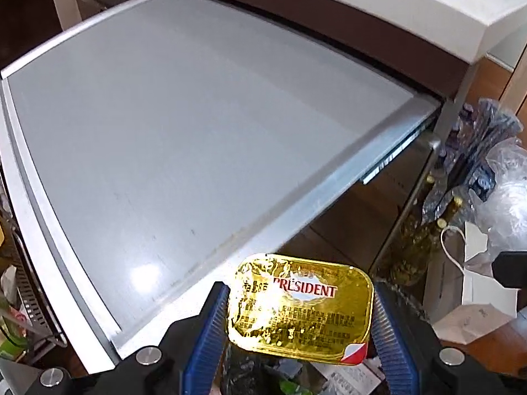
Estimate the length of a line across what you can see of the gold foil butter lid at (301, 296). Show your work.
Real size ≈ 3.4 cm
Edge pixels: (292, 358), (308, 259)
Apparent size = sqrt((308 - 292)^2 + (358 - 259)^2) = 100 px
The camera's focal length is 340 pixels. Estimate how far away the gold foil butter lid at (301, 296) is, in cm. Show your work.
Distance from the camera = focal length * real size / apparent size = 340 * 3.4 / 100 = 11.6 cm
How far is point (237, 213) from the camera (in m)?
0.244
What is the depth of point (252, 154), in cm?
27.7
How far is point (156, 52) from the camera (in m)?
0.375
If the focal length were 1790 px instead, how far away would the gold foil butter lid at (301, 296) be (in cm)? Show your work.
Distance from the camera = focal length * real size / apparent size = 1790 * 3.4 / 100 = 60.9 cm
